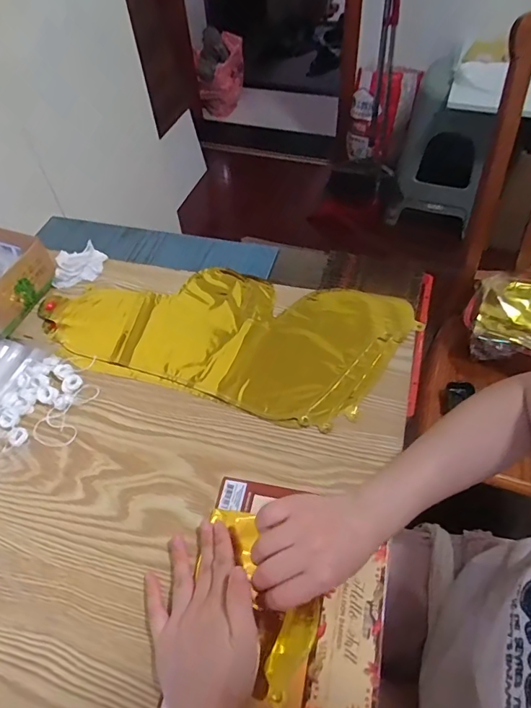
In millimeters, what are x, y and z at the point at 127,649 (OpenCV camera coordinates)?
(-115, 246, 384)

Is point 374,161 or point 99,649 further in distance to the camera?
point 374,161

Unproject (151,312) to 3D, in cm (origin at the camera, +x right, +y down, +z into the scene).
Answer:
(-15.3, -5.5, 61.6)

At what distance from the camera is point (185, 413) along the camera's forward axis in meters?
0.52

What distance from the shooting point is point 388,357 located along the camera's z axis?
559 millimetres

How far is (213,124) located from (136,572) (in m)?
2.66

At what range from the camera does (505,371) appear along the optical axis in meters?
0.98

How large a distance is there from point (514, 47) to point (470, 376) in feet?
2.01

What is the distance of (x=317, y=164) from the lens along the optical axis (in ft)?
8.44

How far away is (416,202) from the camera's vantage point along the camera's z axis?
80.14 inches

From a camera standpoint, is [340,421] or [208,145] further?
[208,145]

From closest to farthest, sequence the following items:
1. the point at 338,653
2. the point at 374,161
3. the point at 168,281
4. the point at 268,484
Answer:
the point at 338,653, the point at 268,484, the point at 168,281, the point at 374,161

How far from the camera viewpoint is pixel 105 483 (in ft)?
1.56

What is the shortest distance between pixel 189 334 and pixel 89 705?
381 mm

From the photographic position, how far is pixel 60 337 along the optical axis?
597 millimetres

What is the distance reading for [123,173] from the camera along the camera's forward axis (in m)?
1.38

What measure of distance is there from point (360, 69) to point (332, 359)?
186.8cm

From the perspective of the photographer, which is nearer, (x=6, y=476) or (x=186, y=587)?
(x=186, y=587)

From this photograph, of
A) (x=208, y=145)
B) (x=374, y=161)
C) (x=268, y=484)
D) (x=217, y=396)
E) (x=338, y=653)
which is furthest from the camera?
(x=208, y=145)

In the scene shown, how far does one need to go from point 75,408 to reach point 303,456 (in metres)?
0.27

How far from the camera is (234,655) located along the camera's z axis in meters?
0.33

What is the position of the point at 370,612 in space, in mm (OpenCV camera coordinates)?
(88, 218, 388)

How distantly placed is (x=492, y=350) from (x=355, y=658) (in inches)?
27.99
